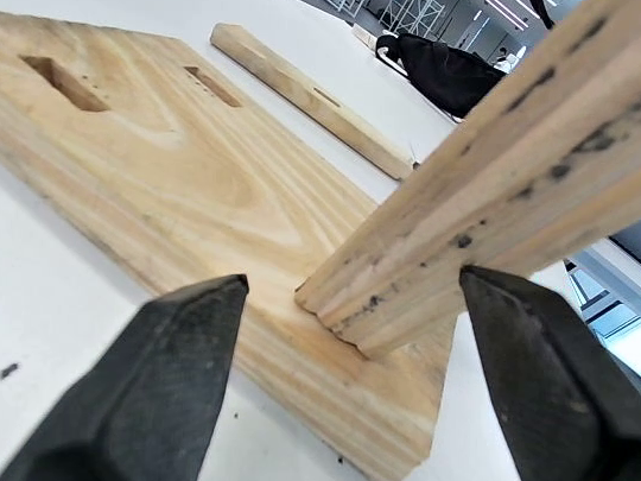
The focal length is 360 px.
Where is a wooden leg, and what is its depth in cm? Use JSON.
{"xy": [578, 146], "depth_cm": 7.6}
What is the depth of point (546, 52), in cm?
7.6
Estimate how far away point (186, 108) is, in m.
0.184
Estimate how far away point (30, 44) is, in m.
0.147
